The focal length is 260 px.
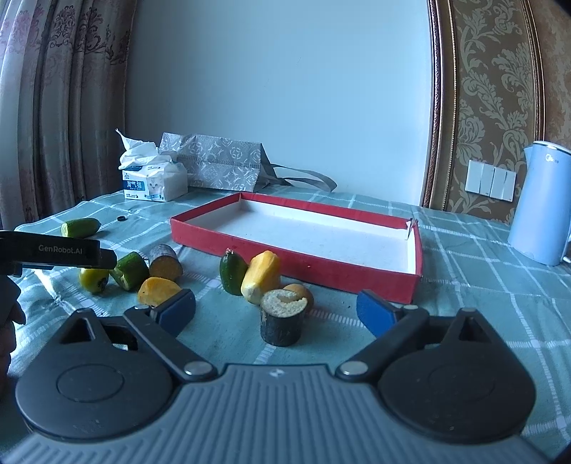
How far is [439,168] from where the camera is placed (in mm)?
610

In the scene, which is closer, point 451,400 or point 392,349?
point 451,400

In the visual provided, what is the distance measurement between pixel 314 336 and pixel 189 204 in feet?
1.34

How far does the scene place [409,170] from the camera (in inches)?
28.62

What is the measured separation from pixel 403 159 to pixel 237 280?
2.258 ft

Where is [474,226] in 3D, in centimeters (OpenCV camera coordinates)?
(45.0, -0.3, 47.8)

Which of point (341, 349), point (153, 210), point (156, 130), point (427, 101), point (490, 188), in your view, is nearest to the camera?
point (341, 349)

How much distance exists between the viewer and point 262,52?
771mm

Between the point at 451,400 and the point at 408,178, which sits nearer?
the point at 451,400

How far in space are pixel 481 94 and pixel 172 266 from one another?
0.83 meters

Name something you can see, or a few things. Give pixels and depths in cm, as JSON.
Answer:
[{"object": "red tray", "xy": [375, 273], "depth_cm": 23.7}, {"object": "upright dark-skinned stub", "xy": [283, 319], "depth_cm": 18.1}]

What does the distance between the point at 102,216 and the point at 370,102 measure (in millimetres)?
766

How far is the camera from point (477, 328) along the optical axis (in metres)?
0.07

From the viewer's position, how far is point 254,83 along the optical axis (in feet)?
2.68

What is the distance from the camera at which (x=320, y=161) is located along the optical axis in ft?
2.71

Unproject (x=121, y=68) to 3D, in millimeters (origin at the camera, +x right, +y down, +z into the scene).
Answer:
(-720, -745, 927)

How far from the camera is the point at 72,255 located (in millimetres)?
152

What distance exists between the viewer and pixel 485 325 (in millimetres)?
65
